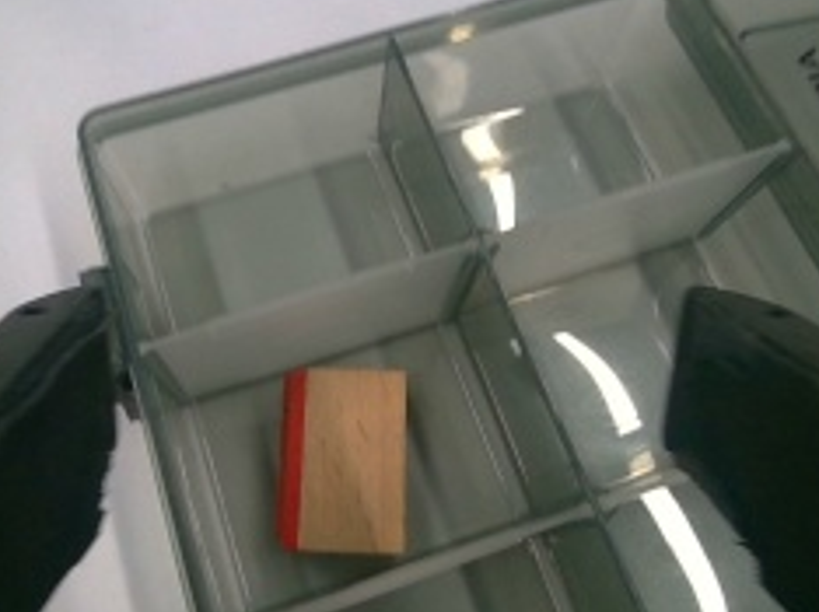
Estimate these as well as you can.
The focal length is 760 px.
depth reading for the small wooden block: 15 cm
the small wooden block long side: 4 cm
